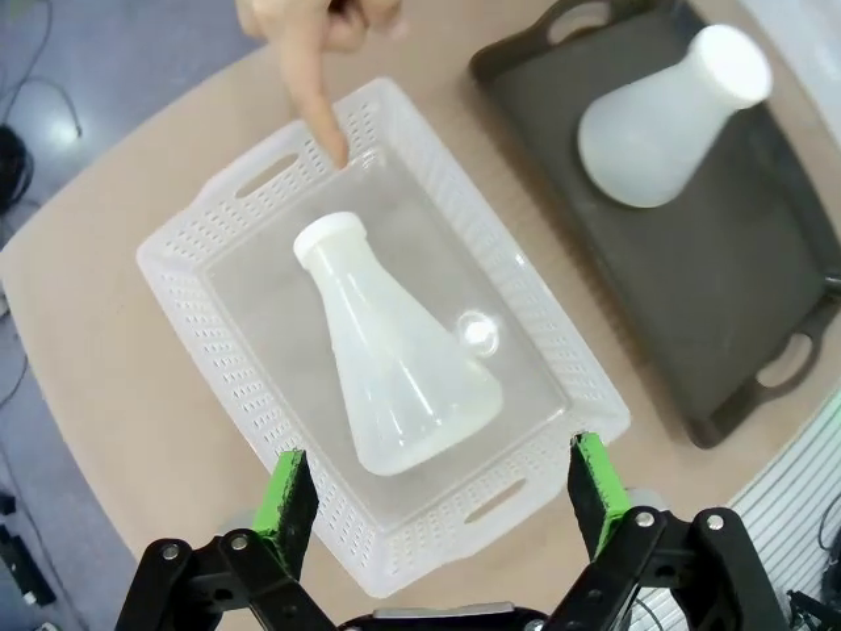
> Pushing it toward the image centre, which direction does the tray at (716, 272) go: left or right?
Left.
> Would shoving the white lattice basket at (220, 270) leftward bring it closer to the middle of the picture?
No.
